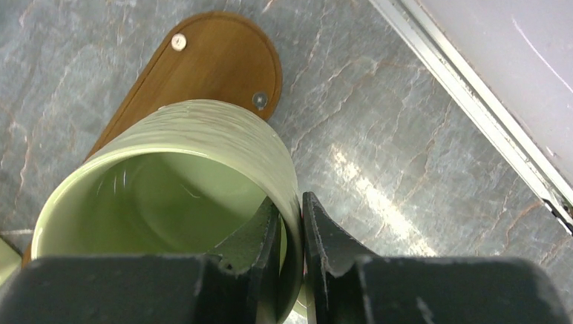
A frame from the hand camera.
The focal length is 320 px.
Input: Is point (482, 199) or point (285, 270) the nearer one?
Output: Point (285, 270) is closest.
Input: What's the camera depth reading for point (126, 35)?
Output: Point (126, 35) sits about 276 mm away.
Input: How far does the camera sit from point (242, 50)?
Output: I'd estimate 243 mm.
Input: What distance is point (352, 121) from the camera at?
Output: About 270 mm from the camera.
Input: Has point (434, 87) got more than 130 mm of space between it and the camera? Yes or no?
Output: Yes.
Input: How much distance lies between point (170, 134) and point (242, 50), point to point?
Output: About 152 mm, straight-line.
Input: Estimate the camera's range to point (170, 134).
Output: It's about 111 mm away.
